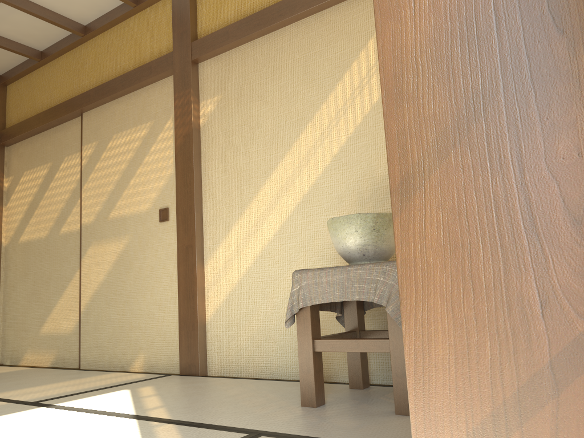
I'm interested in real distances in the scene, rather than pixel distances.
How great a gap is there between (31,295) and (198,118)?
2570mm

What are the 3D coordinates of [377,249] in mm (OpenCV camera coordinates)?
(377, 135, 2234)

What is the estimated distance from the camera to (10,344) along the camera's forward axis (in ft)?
16.2

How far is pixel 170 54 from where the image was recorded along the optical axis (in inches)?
151

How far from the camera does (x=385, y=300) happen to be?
2008 millimetres

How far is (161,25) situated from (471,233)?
13.5 ft

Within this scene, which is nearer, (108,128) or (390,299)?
(390,299)

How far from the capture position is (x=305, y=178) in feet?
10.1

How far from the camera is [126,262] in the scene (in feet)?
13.1

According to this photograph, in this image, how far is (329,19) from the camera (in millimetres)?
3105

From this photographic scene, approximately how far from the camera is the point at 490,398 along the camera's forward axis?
0.40m

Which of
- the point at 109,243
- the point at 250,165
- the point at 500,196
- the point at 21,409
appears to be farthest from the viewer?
the point at 109,243

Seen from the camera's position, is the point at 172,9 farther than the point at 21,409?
Yes

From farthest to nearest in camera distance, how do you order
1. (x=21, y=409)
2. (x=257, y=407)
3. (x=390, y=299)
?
(x=21, y=409)
(x=257, y=407)
(x=390, y=299)

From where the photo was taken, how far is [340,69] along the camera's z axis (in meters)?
3.03

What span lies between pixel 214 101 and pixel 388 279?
7.04 feet

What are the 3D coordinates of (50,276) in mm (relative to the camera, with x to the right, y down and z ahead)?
(-2219, 532, 4646)

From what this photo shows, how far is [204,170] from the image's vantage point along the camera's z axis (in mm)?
3598

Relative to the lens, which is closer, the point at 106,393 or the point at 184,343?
the point at 106,393

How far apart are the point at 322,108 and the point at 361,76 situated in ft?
0.97

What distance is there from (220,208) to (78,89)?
217cm

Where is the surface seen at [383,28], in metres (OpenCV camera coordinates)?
(0.09, -0.18, 0.49)

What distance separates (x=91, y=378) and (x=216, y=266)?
3.82 ft
